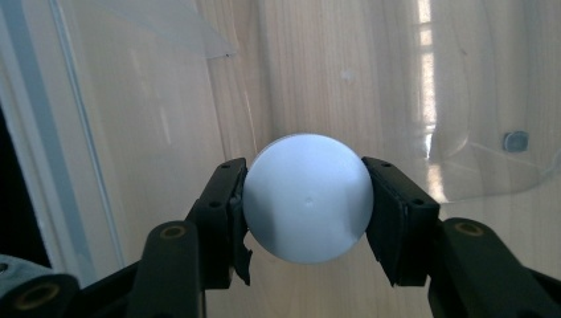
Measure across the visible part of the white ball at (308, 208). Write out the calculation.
True size: about 3.9 cm
Endpoints: (308, 134), (308, 263)
Size in the image = 263 - 134 = 129 px
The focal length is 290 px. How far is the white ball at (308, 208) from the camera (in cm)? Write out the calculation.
Distance = focal length * true size / size in the image = 290 * 3.9 / 129 = 8.8 cm
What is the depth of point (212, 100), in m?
0.149
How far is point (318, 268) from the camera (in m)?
0.165
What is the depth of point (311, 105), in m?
0.146
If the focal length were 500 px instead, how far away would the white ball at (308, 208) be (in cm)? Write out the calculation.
Distance = focal length * true size / size in the image = 500 * 3.9 / 129 = 15.1 cm
